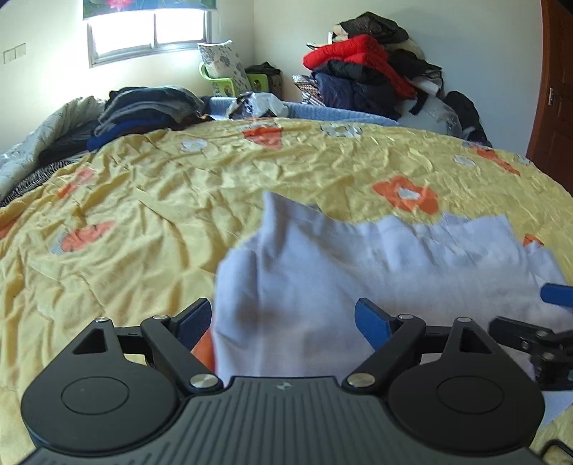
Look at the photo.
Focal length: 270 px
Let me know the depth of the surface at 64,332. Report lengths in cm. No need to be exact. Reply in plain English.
From the viewpoint of this photo, the surface at 64,332 is 16 centimetres away.
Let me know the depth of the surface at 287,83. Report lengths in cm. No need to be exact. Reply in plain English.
From the viewpoint of this photo, the surface at 287,83 is 229 centimetres away.
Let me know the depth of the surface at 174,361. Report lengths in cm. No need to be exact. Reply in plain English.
From the viewpoint of this photo, the surface at 174,361 is 7 centimetres away.
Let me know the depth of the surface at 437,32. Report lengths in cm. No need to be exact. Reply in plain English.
From the viewpoint of this photo, the surface at 437,32 is 129 centimetres away.
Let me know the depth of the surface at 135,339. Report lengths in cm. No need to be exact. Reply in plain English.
From the viewpoint of this photo, the surface at 135,339 is 8 centimetres away.
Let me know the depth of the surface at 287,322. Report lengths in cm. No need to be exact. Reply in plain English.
From the viewpoint of this photo, the surface at 287,322 is 17 centimetres away.
